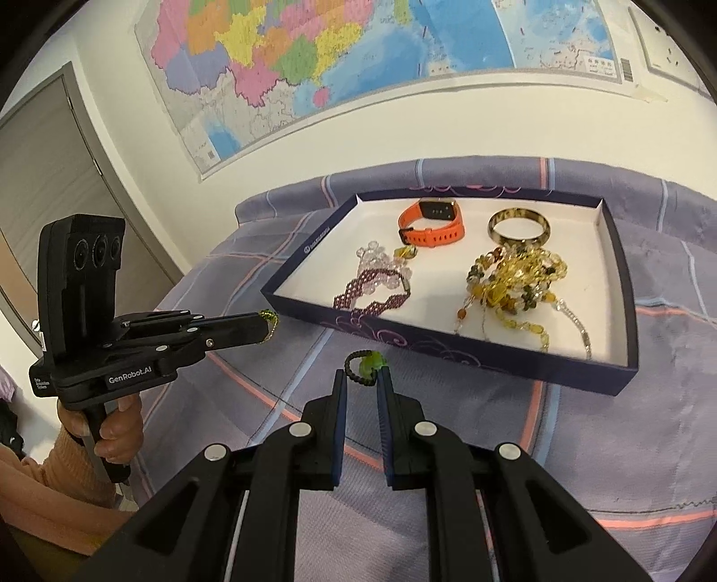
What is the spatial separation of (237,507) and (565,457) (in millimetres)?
149

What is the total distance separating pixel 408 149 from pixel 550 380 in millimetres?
337

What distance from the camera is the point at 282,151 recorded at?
0.440 m

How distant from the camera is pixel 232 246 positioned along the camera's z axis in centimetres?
46.2

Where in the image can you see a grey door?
(41, 179)

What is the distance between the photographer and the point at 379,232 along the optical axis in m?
0.301

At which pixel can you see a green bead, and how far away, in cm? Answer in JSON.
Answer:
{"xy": [366, 365], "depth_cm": 13.2}

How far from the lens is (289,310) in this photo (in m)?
0.245

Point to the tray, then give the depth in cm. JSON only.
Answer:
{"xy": [493, 354], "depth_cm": 13.7}

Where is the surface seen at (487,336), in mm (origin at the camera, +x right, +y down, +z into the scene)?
(84, 17, 166)

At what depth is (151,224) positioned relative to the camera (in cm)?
105.6

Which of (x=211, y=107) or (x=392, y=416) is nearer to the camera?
(x=392, y=416)

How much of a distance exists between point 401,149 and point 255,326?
12.49 inches

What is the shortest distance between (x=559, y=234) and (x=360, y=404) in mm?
227

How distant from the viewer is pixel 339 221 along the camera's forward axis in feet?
1.066

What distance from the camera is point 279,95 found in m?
0.343

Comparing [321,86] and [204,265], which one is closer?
[321,86]

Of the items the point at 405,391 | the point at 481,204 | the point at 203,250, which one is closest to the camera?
the point at 405,391

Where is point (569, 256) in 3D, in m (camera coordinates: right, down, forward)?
(0.177, -0.045, 0.179)

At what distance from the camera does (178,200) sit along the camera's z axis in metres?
0.807
